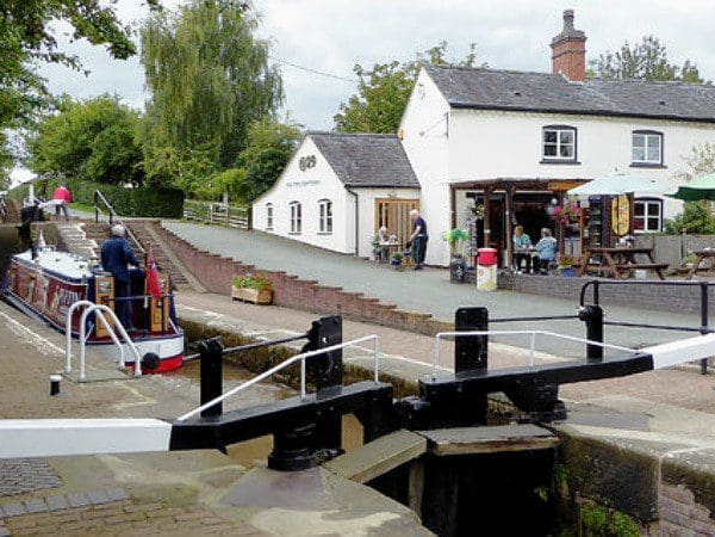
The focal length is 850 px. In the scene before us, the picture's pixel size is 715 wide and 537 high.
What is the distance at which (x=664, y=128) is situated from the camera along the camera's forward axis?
2821cm

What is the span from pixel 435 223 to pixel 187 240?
8.49 meters

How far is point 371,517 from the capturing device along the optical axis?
5.17m

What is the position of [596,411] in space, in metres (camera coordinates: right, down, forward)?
(2.13, 1.27, 7.59)

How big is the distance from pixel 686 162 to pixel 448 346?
61.0ft

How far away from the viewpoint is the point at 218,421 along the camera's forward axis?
5.85 meters

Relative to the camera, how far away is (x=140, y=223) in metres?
31.1

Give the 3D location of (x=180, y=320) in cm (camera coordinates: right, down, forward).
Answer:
(-357, 105, 1725)

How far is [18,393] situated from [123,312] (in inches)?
193

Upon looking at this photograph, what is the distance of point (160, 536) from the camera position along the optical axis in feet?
15.6

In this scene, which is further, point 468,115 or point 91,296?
point 468,115

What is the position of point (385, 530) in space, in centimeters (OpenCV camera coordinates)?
(16, 151, 494)

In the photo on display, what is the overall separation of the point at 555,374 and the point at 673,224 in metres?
20.8

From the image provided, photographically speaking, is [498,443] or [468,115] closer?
[498,443]

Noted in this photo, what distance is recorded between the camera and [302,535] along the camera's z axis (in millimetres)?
4921

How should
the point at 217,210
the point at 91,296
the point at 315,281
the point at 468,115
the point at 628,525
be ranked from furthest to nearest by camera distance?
the point at 217,210, the point at 468,115, the point at 315,281, the point at 91,296, the point at 628,525

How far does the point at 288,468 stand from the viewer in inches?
242

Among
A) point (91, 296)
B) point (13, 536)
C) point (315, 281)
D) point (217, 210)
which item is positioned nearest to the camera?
point (13, 536)

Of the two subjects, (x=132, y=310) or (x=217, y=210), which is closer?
(x=132, y=310)

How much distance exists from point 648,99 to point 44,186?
43.8m

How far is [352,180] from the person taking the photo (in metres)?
27.6

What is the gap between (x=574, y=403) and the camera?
8.01m

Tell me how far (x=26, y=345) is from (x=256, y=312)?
7.02 meters
